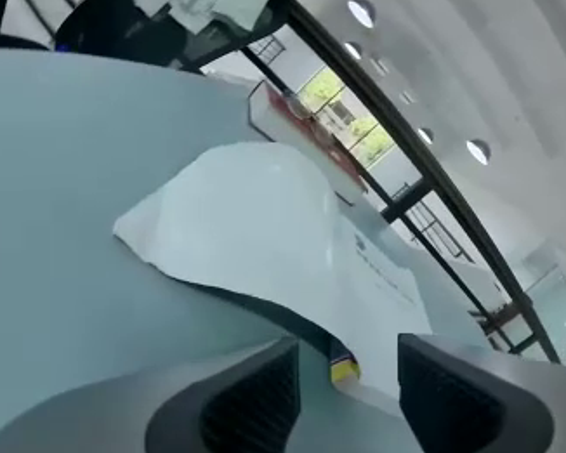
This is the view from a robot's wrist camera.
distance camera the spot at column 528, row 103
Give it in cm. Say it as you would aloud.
two hundred eighty-three centimetres

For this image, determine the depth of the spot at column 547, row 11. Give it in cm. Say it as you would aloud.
one hundred forty-three centimetres

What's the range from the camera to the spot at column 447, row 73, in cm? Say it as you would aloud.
four hundred twenty-one centimetres

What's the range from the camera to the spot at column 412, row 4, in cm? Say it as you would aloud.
three hundred forty-seven centimetres

